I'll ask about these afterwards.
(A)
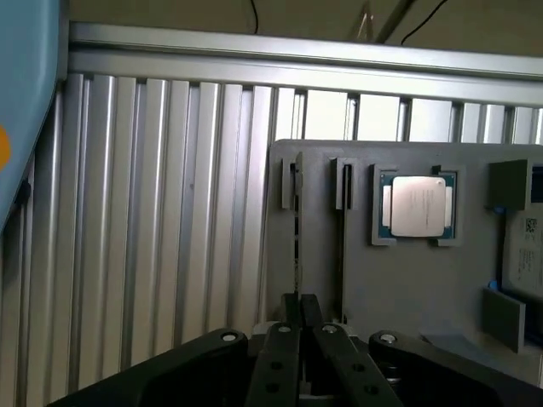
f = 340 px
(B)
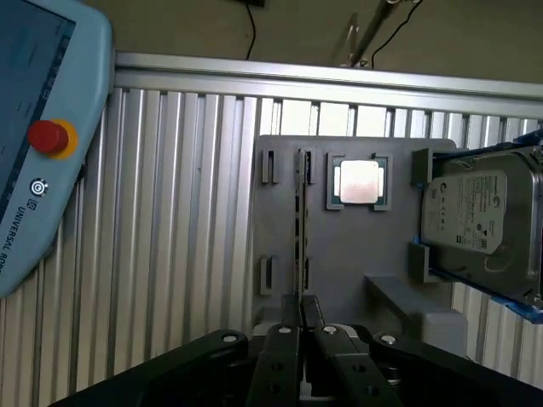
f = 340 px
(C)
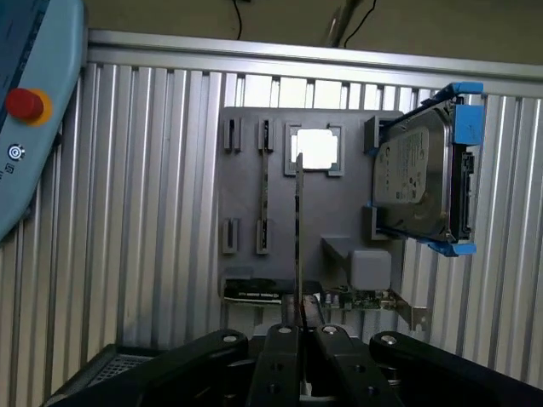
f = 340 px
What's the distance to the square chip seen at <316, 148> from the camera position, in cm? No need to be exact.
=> 36 cm
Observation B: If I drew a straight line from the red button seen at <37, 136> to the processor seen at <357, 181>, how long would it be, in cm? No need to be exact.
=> 30 cm
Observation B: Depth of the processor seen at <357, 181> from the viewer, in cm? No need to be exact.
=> 34 cm
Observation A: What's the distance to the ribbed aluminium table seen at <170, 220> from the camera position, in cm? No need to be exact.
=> 26 cm
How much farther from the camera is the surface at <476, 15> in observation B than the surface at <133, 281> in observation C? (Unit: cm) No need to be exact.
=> 82 cm
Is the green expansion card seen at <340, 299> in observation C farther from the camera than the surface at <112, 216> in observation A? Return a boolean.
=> True
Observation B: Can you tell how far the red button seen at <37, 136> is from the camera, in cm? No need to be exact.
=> 30 cm
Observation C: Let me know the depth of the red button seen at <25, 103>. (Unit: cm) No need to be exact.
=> 32 cm
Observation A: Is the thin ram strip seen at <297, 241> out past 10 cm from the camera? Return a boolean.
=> True
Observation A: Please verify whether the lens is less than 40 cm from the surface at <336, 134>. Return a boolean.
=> True
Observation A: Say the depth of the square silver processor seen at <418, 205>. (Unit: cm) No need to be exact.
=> 24 cm
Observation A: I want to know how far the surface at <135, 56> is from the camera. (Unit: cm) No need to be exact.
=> 25 cm
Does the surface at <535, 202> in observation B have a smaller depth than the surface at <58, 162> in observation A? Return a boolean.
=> True
